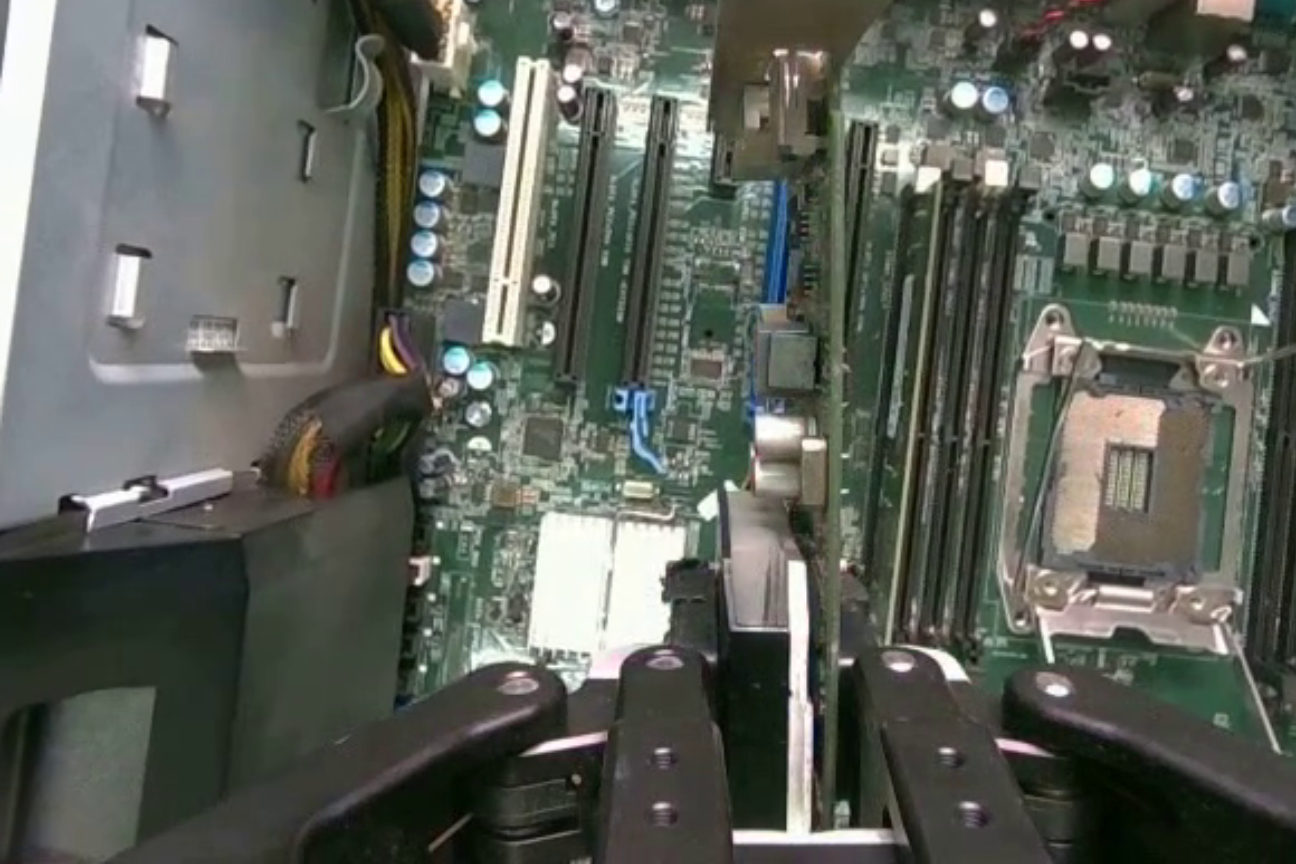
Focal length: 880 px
Prompt: Does the open CPU socket measure less than 0.05 meters from side to side?
[A] No
[B] Yes
Response: [A] No

Prompt: Distance of the open CPU socket from the lens?
[A] 0.27 meters
[B] 1.90 meters
[C] 0.52 meters
[D] 1.00 meters
Response: [A] 0.27 meters

